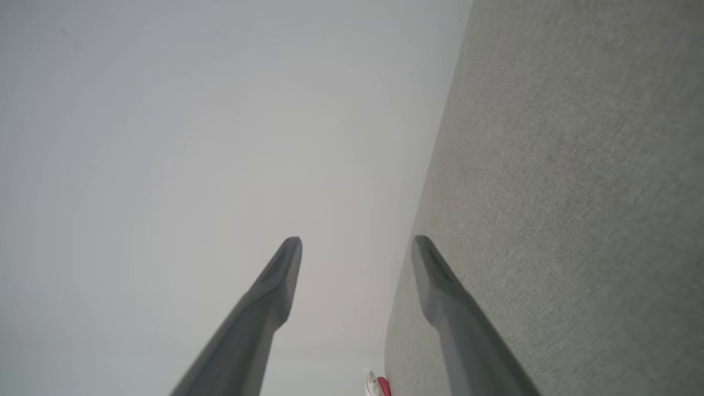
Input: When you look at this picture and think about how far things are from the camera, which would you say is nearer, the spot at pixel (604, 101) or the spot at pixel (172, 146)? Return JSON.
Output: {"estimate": "spot at pixel (604, 101)"}
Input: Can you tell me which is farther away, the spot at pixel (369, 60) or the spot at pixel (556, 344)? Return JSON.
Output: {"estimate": "spot at pixel (369, 60)"}
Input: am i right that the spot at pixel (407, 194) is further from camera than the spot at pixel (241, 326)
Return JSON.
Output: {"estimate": true}
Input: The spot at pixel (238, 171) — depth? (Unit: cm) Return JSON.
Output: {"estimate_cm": 54.3}
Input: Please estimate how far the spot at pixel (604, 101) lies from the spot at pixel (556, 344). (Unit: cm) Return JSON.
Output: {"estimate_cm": 13.6}
